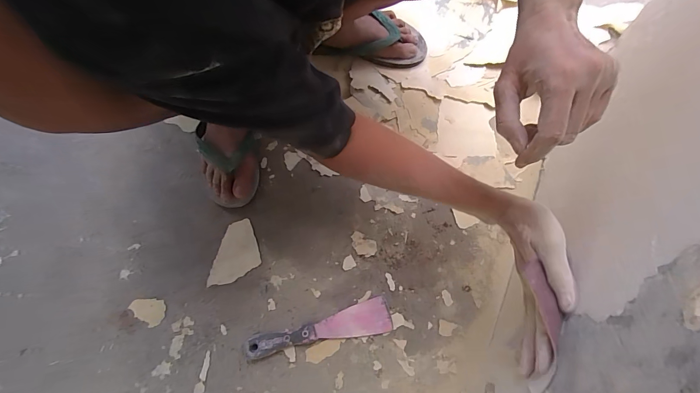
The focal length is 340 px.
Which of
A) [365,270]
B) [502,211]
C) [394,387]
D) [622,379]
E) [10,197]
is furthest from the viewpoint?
[10,197]

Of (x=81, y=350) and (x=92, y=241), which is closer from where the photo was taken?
(x=81, y=350)

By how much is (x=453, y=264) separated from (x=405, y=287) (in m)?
0.080

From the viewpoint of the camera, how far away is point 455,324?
472 millimetres

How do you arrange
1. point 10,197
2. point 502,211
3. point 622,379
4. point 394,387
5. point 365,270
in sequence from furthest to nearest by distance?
point 10,197
point 365,270
point 394,387
point 502,211
point 622,379

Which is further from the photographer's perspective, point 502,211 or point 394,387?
point 394,387

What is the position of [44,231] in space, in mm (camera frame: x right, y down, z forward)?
(-500, 58, 552)

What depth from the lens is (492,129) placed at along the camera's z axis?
59.6cm

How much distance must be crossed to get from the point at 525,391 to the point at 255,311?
34.6 centimetres

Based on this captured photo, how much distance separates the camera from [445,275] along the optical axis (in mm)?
500

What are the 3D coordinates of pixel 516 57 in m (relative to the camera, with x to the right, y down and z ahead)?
(0.140, -0.116, 0.289)

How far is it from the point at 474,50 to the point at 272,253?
525 millimetres

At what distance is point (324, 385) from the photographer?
0.452 m

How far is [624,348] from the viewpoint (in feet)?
0.731

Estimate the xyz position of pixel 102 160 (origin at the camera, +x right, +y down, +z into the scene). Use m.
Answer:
(-0.429, -0.062, 0.590)

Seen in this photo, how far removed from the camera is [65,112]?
9.61 inches

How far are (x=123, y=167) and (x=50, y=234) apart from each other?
0.152 metres

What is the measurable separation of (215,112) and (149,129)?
44.1 cm

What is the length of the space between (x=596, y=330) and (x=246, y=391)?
412 mm

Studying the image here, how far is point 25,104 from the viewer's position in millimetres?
228

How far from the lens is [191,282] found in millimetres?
506

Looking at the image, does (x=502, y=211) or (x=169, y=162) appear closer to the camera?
(x=502, y=211)

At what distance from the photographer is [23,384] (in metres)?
0.471
